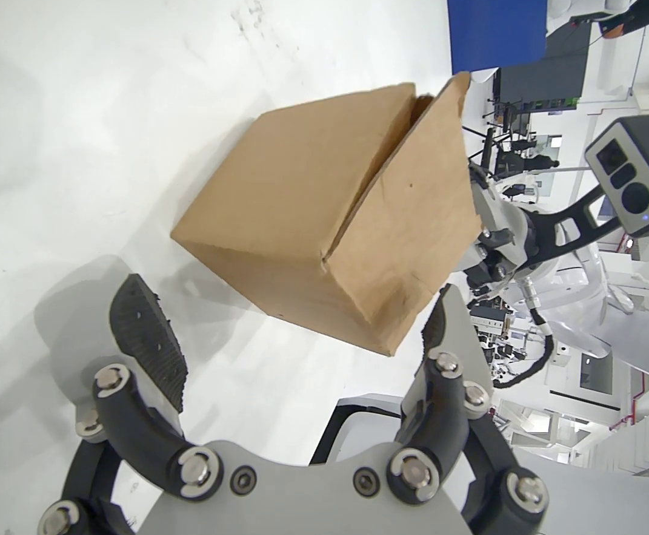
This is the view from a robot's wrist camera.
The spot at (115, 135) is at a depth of 3.7 in.
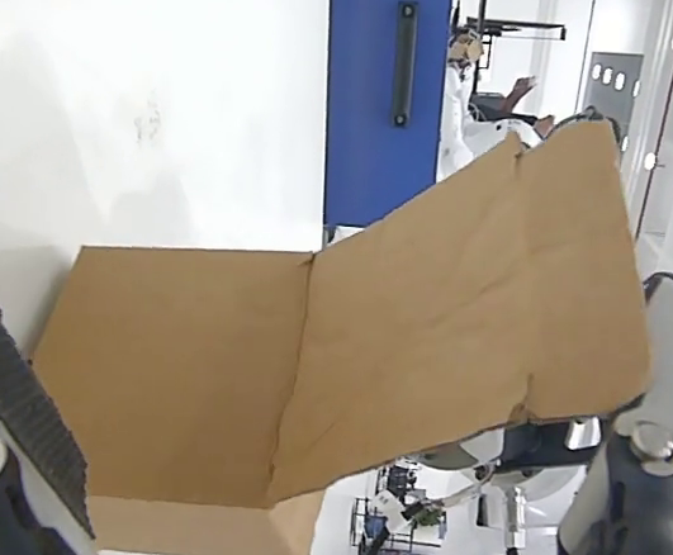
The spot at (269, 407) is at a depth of 6.2 in.
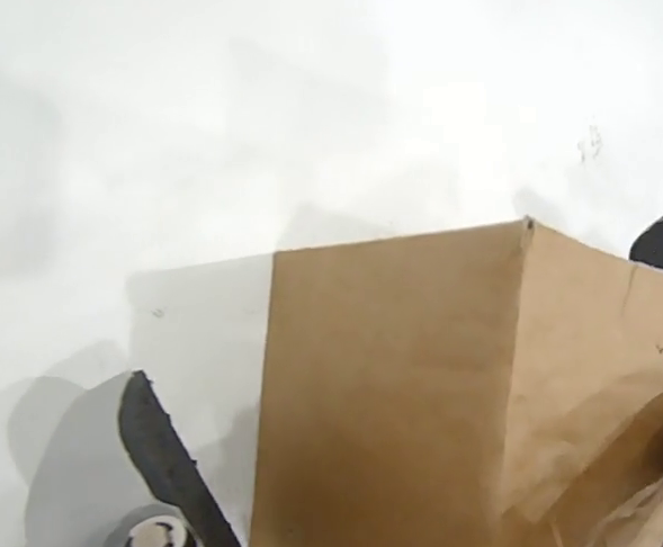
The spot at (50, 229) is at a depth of 4.7 in.
